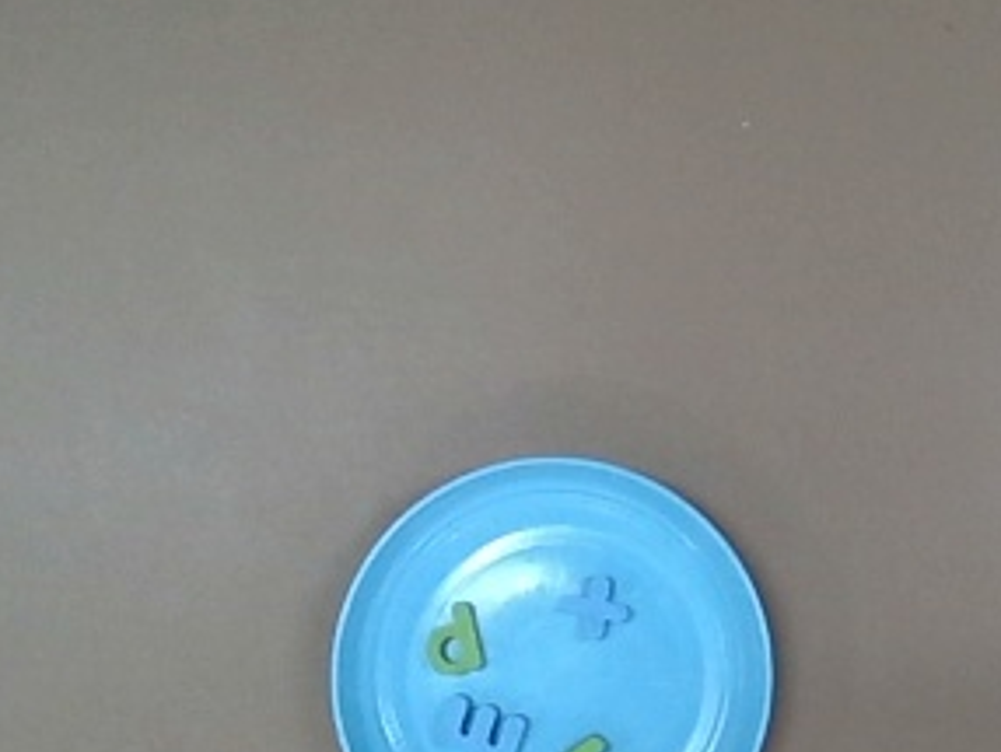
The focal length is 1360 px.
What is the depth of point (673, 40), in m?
0.65
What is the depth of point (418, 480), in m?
0.64
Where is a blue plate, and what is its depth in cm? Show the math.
Location: (551, 631)
Edges: (334, 678), (771, 678)
Apparent size = 771 - 334 = 437 px
Actual size ~ 19.9 cm
Distance from the camera = focal length * actual size / apparent size = 1360 * 19.9 / 437 = 61.9 cm
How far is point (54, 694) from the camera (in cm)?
62.9
